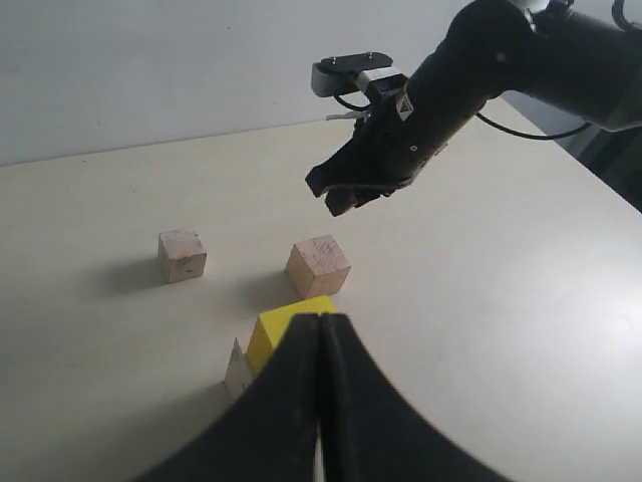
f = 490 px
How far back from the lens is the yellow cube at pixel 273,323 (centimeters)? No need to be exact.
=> 37 cm.
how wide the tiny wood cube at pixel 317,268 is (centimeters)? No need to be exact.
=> 7 cm.
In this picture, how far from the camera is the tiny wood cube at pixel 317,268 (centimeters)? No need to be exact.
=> 53 cm.
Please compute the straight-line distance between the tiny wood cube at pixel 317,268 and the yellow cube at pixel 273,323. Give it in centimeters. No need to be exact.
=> 17 cm.
